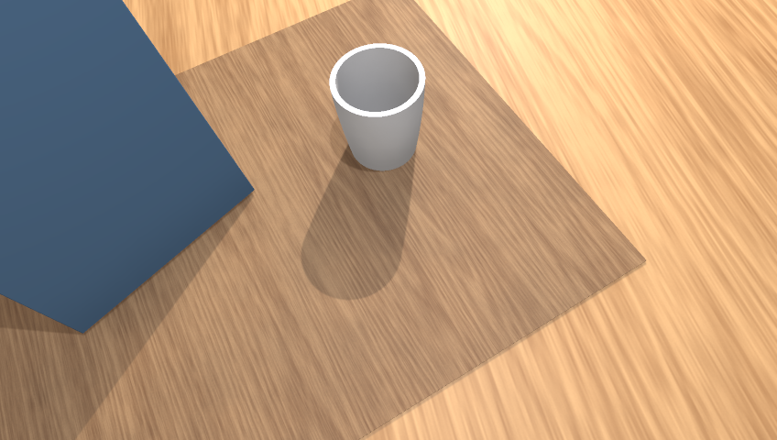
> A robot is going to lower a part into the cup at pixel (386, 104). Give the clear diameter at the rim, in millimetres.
Approx. 44 millimetres
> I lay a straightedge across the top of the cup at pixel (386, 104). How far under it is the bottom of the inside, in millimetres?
Approx. 49 millimetres
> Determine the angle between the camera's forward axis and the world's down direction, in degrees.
Approx. 26°
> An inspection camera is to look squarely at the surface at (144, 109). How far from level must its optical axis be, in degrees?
Approx. 11°
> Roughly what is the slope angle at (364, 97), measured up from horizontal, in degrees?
Approx. 85°
